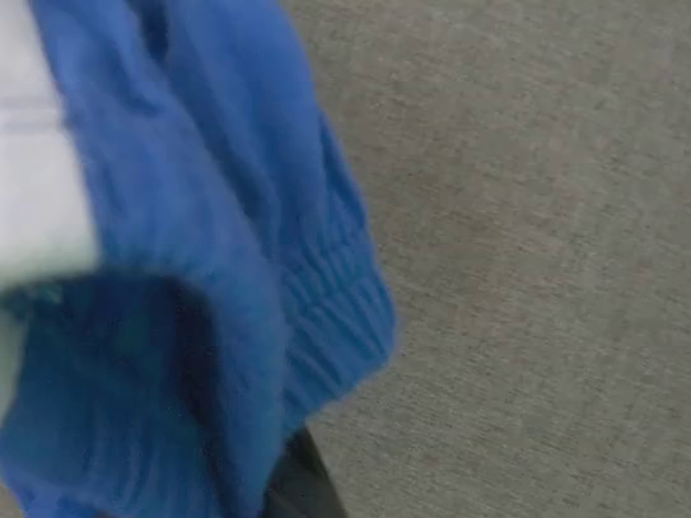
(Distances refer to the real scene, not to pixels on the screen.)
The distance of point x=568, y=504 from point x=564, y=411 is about 2.7 centimeters.
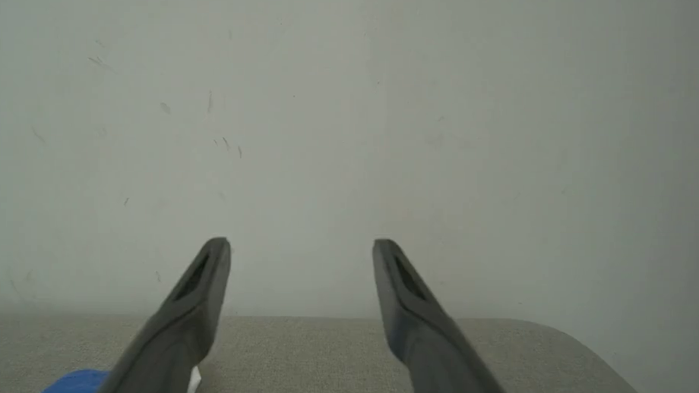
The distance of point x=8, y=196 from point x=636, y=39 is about 88.4 centimeters.
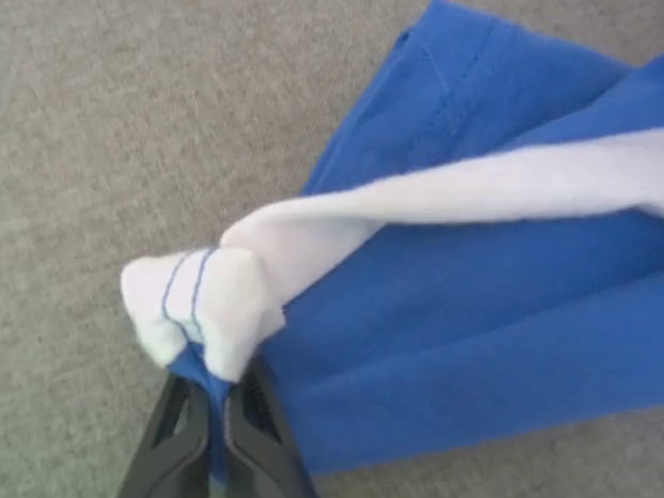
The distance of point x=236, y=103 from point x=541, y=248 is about 7.5 centimeters.
